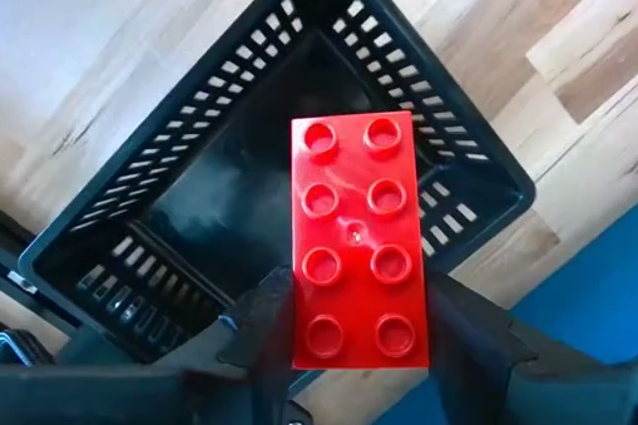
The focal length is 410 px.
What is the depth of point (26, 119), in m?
0.183
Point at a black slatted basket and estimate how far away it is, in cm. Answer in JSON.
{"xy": [168, 240], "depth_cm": 19.9}
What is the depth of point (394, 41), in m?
0.130
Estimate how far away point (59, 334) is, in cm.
21.4
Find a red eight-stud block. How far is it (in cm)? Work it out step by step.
Location: (355, 227)
Edge pixels: (358, 115), (361, 369)
Size in pixels = √((361 − 358)² + (369 − 115)²) = 254 px
Actual size ≈ 6.1 cm
Distance from the camera = focal length × actual size ÷ size in pixels = 410 × 6.1 ÷ 254 = 9.8 cm
